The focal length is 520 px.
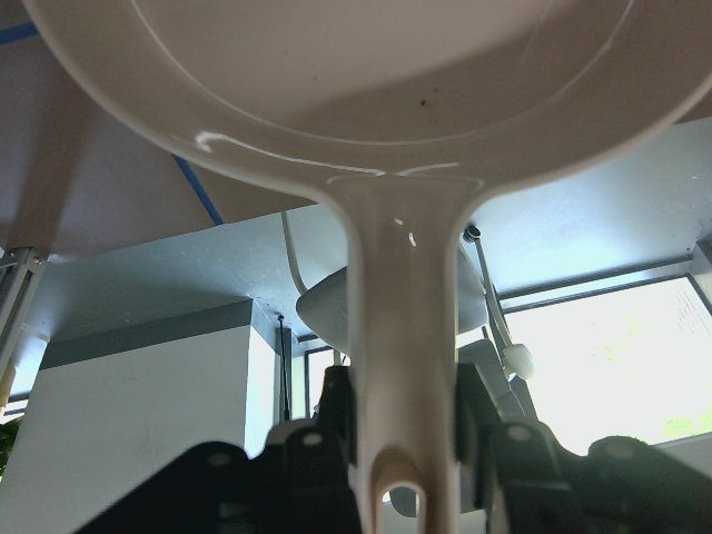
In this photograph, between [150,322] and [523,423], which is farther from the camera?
[150,322]

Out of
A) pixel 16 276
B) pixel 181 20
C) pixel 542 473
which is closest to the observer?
pixel 542 473

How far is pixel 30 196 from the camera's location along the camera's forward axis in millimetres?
528

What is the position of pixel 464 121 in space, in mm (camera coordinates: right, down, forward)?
(39, -56, 203)

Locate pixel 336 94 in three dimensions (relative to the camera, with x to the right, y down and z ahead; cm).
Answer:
(-1.1, -6.6, 20.1)

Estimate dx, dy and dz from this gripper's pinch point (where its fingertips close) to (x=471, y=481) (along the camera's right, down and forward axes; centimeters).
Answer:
(1.5, 1.5, -2.9)

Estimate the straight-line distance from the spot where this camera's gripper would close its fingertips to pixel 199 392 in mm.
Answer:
1800

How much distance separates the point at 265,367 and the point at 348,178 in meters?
1.897

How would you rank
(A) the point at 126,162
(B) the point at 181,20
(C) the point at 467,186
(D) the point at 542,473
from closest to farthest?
(D) the point at 542,473
(C) the point at 467,186
(B) the point at 181,20
(A) the point at 126,162

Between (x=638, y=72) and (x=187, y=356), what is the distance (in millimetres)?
1927

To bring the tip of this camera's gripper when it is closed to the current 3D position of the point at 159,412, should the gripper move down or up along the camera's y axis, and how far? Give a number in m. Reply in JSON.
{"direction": "down", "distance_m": 0.468}

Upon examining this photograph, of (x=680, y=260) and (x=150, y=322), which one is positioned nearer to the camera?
(x=150, y=322)

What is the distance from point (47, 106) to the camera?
450 millimetres

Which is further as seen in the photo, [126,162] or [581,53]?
[126,162]

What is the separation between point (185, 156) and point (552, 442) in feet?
0.416

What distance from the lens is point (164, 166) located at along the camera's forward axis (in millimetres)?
514

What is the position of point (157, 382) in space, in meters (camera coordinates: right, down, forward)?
(-0.746, 0.419, 1.867)

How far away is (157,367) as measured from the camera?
1.904 m

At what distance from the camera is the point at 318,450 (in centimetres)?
10.6

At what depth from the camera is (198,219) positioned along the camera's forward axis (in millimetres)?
573

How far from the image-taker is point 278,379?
208.0 cm

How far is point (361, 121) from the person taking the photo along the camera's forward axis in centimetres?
20.3

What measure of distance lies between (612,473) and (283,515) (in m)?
0.064

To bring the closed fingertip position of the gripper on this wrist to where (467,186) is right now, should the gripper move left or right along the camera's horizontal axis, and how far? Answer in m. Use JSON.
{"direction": "right", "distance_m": 0.020}

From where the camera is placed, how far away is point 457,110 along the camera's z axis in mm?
203

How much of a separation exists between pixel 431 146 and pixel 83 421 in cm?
201.5

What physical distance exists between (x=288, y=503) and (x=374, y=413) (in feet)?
0.226
